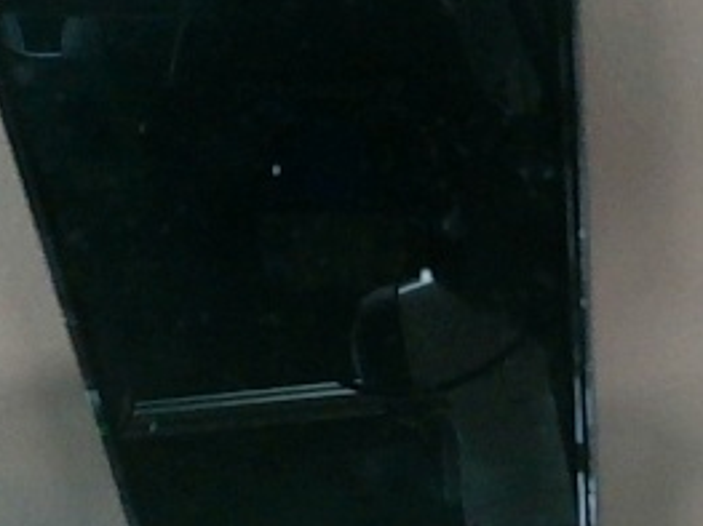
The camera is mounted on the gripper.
<question>What's the z-distance of pixel <578, 193> from the camera (inches)?</question>
<answer>5 in</answer>
<question>Pixel <343, 22> is less than 8.6 in from camera, true? Yes or no?</question>
<answer>Yes</answer>
<question>Work out how far pixel <314, 321> is from the camera's viewpoint. In inches, please.</question>
<answer>5 in</answer>
<question>Would pixel <386, 150> be more than 9 in from the camera in this shot? Yes or no?</question>
<answer>No</answer>
<question>Let me know whether pixel <592, 297> is farther from the camera than 3 in. Yes or no?</question>
<answer>Yes</answer>
<question>Is pixel <183, 49> out past 3 in from the camera? Yes or no?</question>
<answer>Yes</answer>
<question>Less than 4 in between the lens and pixel <6, 137>? Yes or no?</question>
<answer>No</answer>
